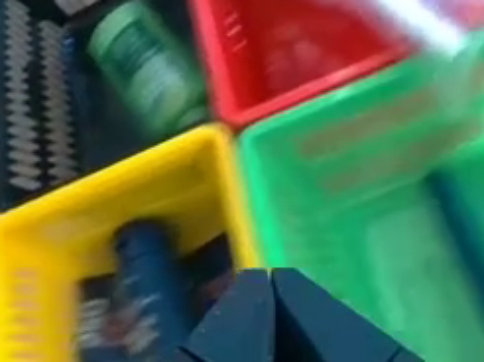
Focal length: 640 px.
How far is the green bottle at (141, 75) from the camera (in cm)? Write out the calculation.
Physical size ≈ 4.1 cm
Opposite edges: (115, 93), (186, 47)
Size in pixels = √((186 - 115)² + (93 - 47)²) = 85 px
Distance from the camera = focal length · physical size / size in pixels = 640 · 4.1 / 85 = 30.9 cm
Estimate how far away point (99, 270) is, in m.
0.289
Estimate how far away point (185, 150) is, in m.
0.238
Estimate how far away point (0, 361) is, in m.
0.242
